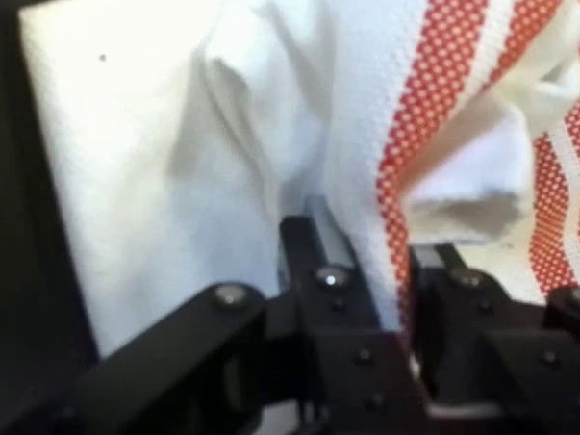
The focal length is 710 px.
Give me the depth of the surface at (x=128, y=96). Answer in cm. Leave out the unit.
15.7
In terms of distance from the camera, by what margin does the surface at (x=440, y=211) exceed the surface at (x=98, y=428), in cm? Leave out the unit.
6.0
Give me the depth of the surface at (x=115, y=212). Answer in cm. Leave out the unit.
16.3
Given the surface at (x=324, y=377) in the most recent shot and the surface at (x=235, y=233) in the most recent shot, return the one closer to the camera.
surface at (x=324, y=377) in the most recent shot
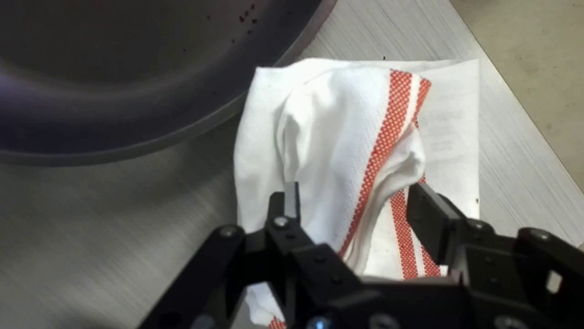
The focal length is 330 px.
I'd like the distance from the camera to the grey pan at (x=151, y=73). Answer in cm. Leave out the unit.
21.2
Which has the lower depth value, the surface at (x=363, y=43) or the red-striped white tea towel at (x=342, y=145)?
red-striped white tea towel at (x=342, y=145)
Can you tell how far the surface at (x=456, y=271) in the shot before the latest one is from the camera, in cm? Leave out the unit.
13.7
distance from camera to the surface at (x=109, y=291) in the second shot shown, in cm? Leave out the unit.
24.0
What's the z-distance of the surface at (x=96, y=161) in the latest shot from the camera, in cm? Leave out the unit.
16.8
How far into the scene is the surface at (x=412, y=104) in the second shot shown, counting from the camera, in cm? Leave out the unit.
15.4
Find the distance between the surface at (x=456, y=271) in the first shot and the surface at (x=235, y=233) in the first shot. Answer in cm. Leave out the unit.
5.5
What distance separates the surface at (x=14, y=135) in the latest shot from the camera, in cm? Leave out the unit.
17.9
